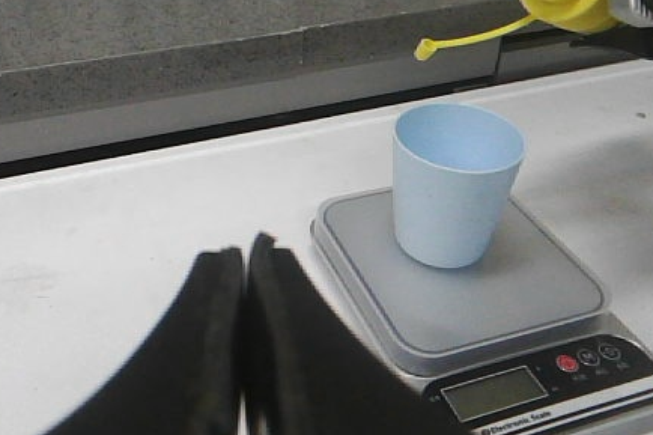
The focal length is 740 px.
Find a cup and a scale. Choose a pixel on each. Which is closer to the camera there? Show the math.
Cup: pixel (458, 152), depth: about 46.6 cm
Scale: pixel (510, 342), depth: about 41.7 cm
Comparison: 41.7 < 46.6
Answer: scale
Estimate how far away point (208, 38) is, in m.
0.604
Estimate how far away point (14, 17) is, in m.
0.640
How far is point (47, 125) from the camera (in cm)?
60.0
